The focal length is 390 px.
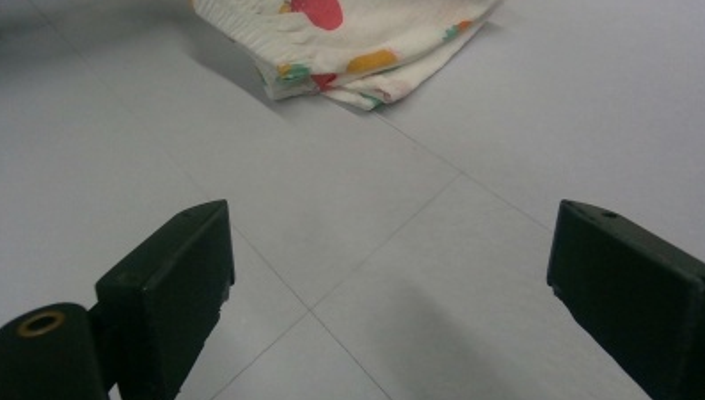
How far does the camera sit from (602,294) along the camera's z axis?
0.247 feet

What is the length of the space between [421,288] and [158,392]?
104 mm

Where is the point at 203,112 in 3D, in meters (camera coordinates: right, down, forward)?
(-0.085, -0.050, 0.219)

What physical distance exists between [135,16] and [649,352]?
34.3cm

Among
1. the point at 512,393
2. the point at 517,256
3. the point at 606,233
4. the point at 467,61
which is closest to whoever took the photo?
the point at 606,233

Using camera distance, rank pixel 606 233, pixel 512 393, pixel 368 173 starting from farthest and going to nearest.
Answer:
pixel 368 173, pixel 512 393, pixel 606 233

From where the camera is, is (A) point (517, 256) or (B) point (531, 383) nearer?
(B) point (531, 383)

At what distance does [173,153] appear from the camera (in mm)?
203

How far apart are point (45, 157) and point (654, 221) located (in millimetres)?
298

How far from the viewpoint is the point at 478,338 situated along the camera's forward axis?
13.9 cm

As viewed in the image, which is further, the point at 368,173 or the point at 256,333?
the point at 368,173

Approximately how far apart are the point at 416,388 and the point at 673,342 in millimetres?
87

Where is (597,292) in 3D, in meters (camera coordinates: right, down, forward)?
(0.049, 0.018, 0.076)

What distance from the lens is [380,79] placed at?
21.1cm

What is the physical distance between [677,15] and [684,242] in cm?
17.7

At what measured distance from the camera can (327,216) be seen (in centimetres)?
17.4

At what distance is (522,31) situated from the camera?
0.24 meters

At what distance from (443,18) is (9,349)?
0.803 feet

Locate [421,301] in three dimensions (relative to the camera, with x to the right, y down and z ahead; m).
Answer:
(0.027, 0.039, 0.149)

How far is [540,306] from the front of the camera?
5.67 inches

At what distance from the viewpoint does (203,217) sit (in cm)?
8.5

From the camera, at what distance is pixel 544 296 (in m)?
0.15
